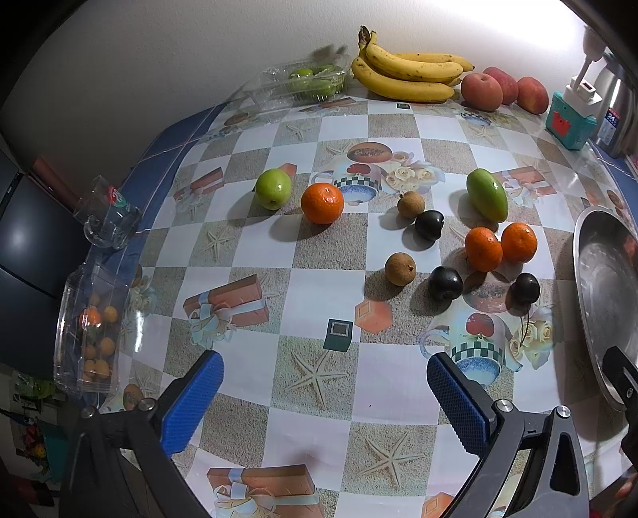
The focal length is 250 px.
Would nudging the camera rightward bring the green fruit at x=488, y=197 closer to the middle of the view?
yes
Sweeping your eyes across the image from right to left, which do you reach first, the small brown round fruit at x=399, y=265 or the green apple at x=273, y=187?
the small brown round fruit
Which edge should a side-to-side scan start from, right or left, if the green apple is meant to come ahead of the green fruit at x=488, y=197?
left
